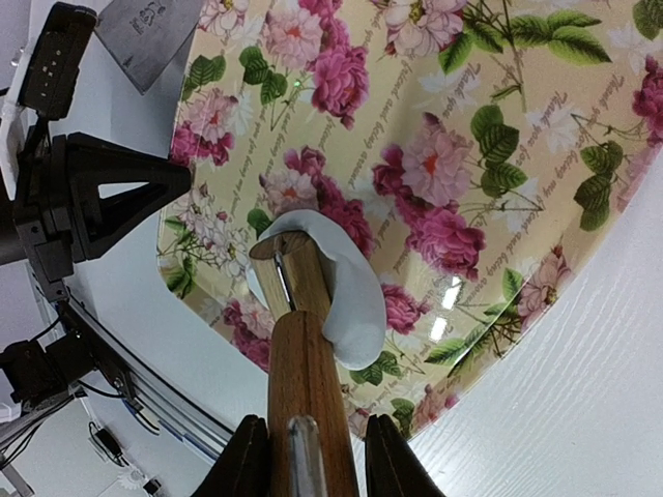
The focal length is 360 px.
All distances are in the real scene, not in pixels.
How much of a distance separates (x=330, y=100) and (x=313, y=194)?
0.046 metres

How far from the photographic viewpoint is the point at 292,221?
16.7 centimetres

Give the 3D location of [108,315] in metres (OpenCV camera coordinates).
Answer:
(-0.261, 0.080, 0.374)

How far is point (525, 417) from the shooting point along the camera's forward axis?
0.160 m

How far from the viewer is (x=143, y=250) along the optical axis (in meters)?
0.272

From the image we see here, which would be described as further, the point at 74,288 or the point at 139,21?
the point at 74,288

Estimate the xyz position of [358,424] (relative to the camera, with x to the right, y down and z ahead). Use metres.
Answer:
(0.023, 0.114, 0.213)

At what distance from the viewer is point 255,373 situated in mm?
257

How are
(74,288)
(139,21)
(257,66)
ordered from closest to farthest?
(257,66), (139,21), (74,288)

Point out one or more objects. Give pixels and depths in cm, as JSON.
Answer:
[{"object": "dough", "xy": [357, 295], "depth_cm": 15.2}]

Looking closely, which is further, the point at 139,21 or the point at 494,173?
the point at 139,21

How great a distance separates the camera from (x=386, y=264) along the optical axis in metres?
0.166

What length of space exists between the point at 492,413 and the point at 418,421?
0.044 metres

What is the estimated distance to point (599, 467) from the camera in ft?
0.473

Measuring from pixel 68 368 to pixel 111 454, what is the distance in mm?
420

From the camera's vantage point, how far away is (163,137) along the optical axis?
0.695 ft

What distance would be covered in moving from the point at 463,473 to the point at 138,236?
1.004 feet

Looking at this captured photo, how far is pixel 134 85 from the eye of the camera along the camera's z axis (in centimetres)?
20.9
